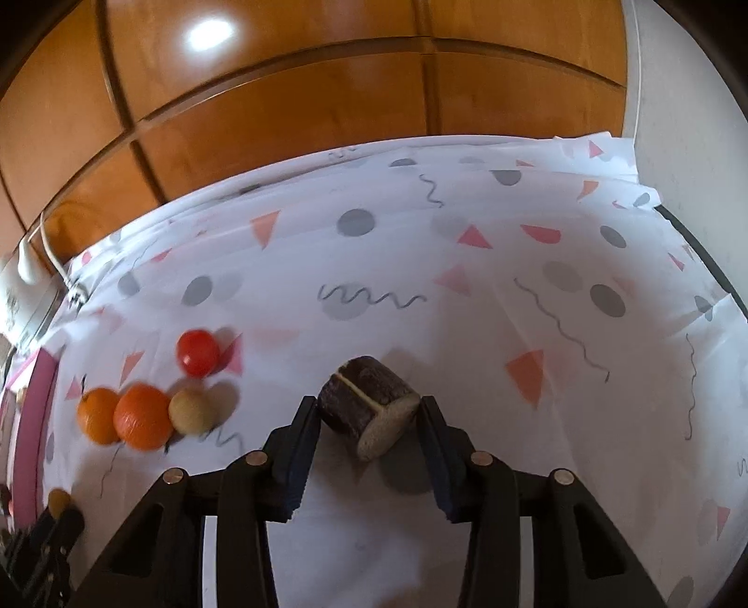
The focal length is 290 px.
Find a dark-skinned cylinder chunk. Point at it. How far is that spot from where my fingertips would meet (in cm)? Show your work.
Where the fingertips would meet: pixel (370, 405), depth ≈ 12.9 cm
Dark-skinned cylinder chunk: pixel (367, 412), depth ≈ 9.7 cm
Ahead = object depth − fingertip depth = 9.7 − 12.9 = -3.2 cm
Right of the fingertips ≈ -0.1 cm
Down from the fingertips ≈ -0.7 cm
Total distance = √(ahead² + right² + down²) = √((-3.2)² + (-0.1)² + (-0.7)²) = 3.3 cm
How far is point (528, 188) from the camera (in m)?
0.20
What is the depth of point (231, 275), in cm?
20.7
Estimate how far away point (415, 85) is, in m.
0.25
